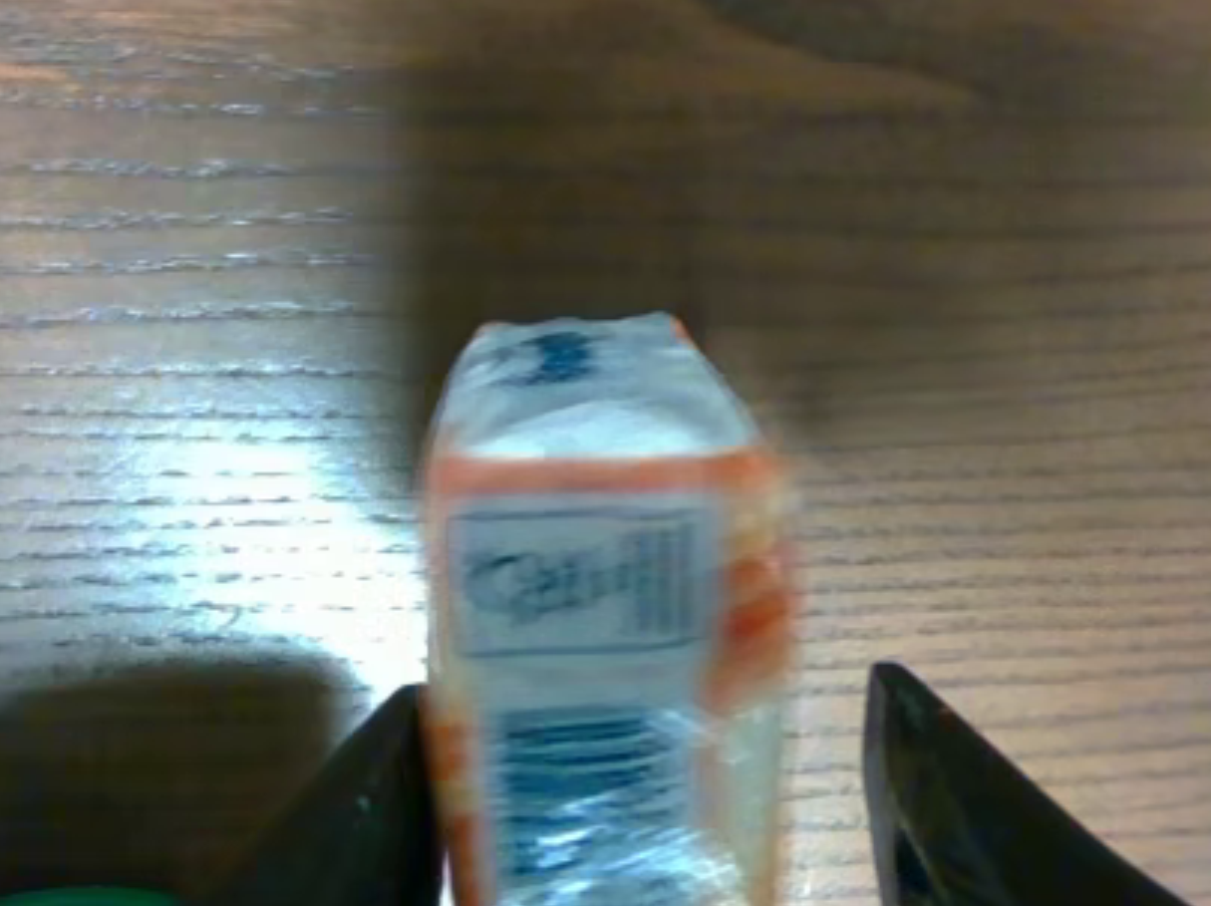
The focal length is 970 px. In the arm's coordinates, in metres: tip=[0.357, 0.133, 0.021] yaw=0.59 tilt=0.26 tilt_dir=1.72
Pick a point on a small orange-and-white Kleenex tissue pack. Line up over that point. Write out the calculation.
Small orange-and-white Kleenex tissue pack: pixel (611, 557)
Going straight down, the gripper lands at: (628, 760)
Error right in the image ~ -0.003 m
Error up in the image ~ 0.027 m
Image right, in the arm's axes = (cos(yaw), sin(yaw)) = (cos(0.59), sin(0.59)) = (0.831, 0.556)
Image up, in the arm's axes = (-sin(yaw), cos(yaw)) = (-0.556, 0.831)
Move = error right * image right + error up * image up = -0.003 * (0.831, 0.556) + 0.027 * (-0.556, 0.831) = (-0.018, 0.021) m
New position = tip + move = (0.357, 0.133) + (-0.018, 0.021) = (0.339, 0.154) m
Distance to move = sqrt((-0.018)**2 + 0.021**2) = 0.028 m
Lined up before the move (within 0.02 m)? 0.028 >= 0.02, so no
